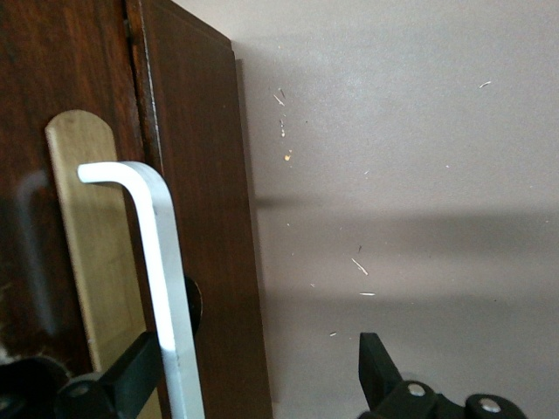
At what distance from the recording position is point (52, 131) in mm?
119

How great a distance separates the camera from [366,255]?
25.9 centimetres

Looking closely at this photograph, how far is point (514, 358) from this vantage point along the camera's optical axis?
239mm

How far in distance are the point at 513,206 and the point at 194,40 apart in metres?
0.229

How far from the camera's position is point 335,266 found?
26.8cm

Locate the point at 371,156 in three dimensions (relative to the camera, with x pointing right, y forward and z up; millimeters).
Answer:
(64, 244, 41)

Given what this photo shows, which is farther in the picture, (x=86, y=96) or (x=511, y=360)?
(x=511, y=360)

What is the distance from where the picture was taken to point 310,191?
26.3 centimetres

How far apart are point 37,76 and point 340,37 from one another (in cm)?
18.9

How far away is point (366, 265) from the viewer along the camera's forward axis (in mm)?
261

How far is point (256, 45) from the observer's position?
255mm

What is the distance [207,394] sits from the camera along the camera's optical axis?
200mm

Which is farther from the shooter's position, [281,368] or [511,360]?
[281,368]

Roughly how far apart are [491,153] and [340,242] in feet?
0.390

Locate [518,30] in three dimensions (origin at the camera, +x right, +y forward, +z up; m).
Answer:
(0.143, 0.203, 0.111)

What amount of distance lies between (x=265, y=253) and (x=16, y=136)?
19.9cm

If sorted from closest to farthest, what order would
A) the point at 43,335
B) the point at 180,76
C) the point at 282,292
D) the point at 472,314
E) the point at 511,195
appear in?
the point at 43,335, the point at 180,76, the point at 511,195, the point at 472,314, the point at 282,292

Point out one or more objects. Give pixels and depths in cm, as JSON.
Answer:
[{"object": "white handle", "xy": [167, 289], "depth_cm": 13.2}]
